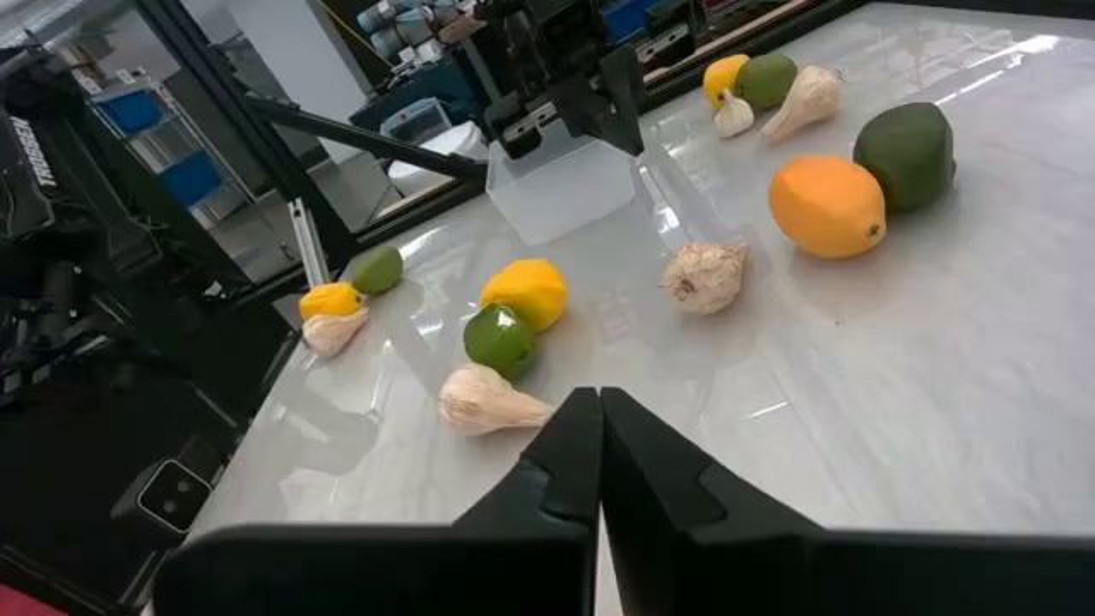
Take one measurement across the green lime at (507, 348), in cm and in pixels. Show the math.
Actual size: about 4.7 cm
Edge pixels: (474, 318), (528, 367)
Apparent size = sqrt((528 - 474)^2 + (367 - 318)^2) = 73 px
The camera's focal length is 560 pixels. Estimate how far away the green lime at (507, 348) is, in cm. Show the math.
Depth = focal length * actual size / apparent size = 560 * 4.7 / 73 = 36.1 cm
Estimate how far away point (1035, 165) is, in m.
0.299
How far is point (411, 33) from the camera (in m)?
2.509
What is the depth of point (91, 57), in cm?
361.7
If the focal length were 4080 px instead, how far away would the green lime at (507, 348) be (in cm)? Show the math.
Depth = focal length * actual size / apparent size = 4080 * 4.7 / 73 = 262.7 cm
